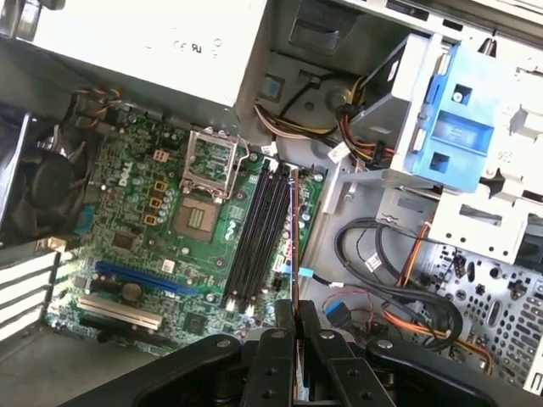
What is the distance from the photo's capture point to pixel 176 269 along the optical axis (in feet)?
1.177

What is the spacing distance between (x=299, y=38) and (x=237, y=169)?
15.4 centimetres

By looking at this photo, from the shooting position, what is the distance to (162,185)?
346 millimetres

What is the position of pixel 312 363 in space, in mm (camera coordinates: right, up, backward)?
(13, -51, -109)

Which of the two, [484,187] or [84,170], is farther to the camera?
[84,170]

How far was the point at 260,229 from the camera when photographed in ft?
1.159

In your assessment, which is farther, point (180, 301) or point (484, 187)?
point (180, 301)

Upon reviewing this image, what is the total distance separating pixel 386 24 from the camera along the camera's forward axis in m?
0.213

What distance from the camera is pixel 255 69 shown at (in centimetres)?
26.1

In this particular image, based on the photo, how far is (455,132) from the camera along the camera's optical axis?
20.8cm

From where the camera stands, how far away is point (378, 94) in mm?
244

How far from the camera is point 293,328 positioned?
0.127 meters

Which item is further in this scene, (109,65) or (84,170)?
(84,170)

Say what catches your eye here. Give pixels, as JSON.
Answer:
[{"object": "ram", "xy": [293, 230]}]

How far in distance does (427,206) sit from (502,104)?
0.431ft

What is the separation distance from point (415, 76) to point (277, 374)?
7.77 inches

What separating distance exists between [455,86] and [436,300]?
8.06 inches

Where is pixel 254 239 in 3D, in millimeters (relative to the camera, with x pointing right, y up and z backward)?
(-18, -34, -353)
